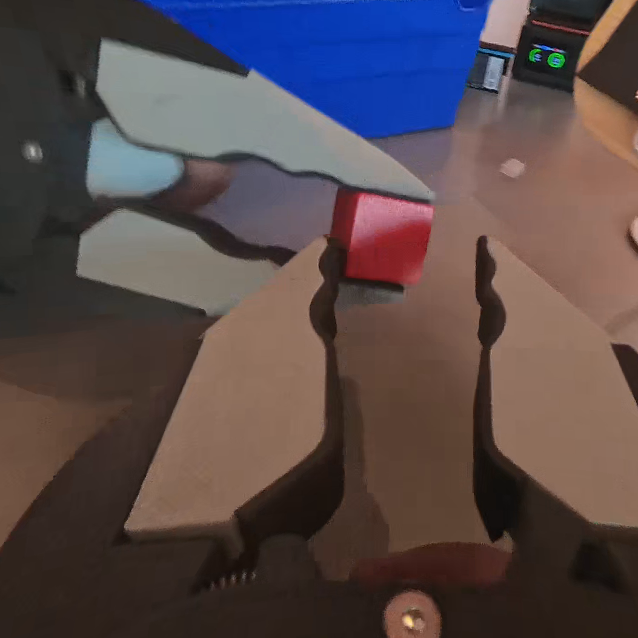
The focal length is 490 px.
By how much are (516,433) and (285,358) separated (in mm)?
42

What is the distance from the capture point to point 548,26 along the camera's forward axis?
0.40 m

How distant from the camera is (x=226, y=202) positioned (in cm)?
32.1

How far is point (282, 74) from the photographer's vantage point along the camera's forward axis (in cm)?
30.3

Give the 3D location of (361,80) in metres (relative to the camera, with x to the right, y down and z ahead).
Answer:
(0.032, -0.163, 0.321)

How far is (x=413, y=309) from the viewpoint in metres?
0.26

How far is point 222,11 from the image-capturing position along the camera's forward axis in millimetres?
264

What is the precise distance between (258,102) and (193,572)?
121 millimetres

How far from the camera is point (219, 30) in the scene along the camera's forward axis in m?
0.27

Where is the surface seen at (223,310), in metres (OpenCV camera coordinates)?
(-0.028, -0.004, 0.164)

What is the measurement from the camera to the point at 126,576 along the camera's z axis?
2.53 inches

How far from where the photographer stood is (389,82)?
0.33 metres

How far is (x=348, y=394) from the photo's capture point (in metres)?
0.23

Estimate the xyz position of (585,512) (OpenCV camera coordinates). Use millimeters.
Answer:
(35, 25, 60)

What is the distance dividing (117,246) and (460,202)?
0.23 metres
